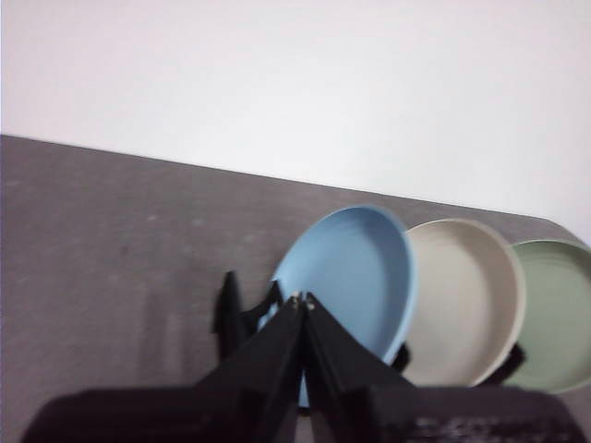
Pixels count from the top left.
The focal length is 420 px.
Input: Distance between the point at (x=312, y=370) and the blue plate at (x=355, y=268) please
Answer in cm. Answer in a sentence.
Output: The distance separating the point at (x=312, y=370) and the blue plate at (x=355, y=268) is roughly 33.7cm.
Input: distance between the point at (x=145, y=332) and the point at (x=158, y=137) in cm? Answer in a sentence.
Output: The 3D distance between the point at (x=145, y=332) and the point at (x=158, y=137) comes to 42.7cm.
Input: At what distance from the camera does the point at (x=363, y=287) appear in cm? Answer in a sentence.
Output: The image puts the point at (x=363, y=287) at a depth of 41.7cm.
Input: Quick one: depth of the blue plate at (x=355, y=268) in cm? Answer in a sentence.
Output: From where the picture was taken, the blue plate at (x=355, y=268) is about 43.8cm away.
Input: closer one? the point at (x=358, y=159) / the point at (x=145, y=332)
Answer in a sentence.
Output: Between the point at (x=358, y=159) and the point at (x=145, y=332), the one closer to the camera is the point at (x=145, y=332).
